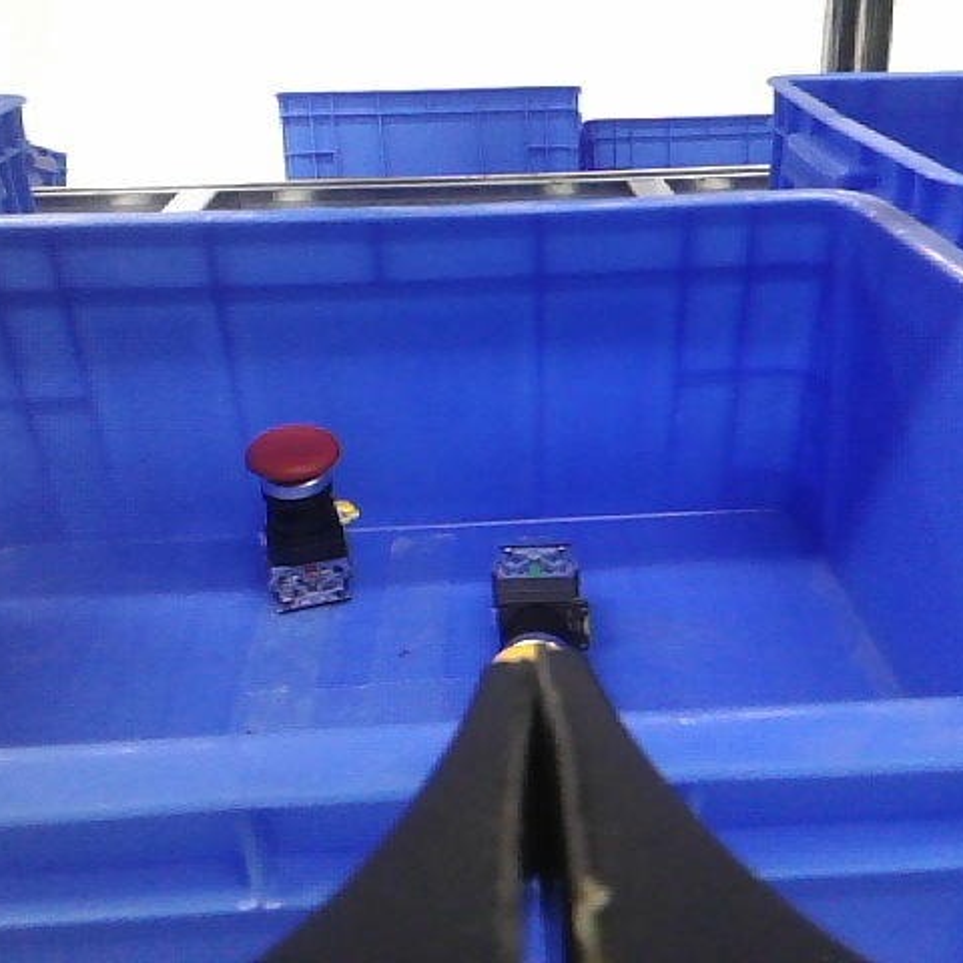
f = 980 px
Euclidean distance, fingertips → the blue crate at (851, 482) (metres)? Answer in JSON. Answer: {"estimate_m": 0.325}
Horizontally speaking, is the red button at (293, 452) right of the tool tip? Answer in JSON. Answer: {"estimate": false}
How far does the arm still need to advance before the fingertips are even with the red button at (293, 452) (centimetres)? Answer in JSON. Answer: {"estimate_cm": 27.3}
